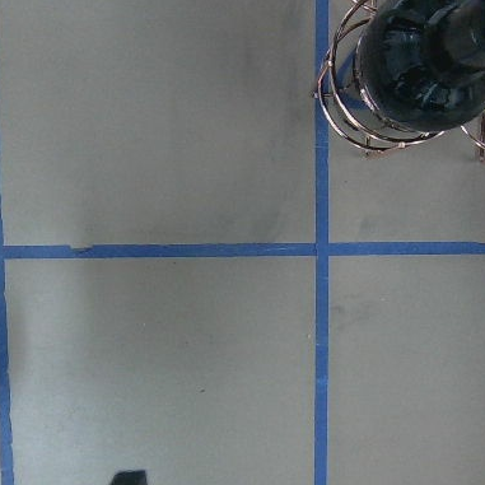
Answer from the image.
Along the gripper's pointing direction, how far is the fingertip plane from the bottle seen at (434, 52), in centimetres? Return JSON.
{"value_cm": 9.5}
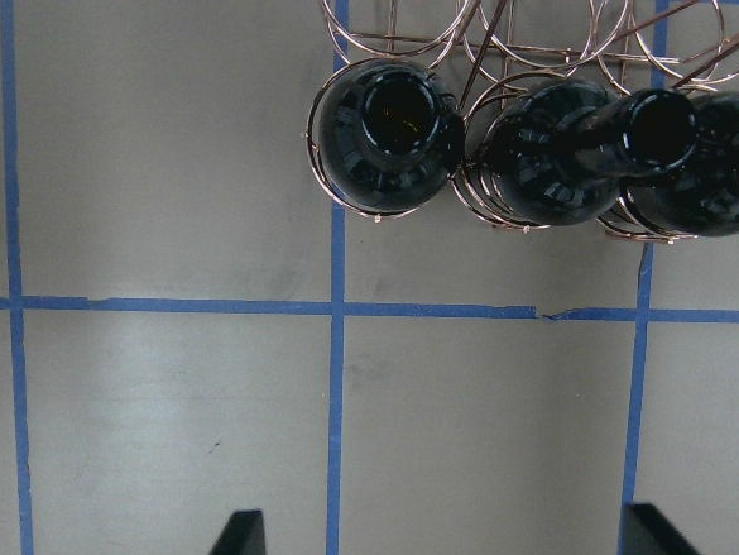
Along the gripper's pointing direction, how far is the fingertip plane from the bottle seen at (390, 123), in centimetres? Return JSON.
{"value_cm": 3.9}
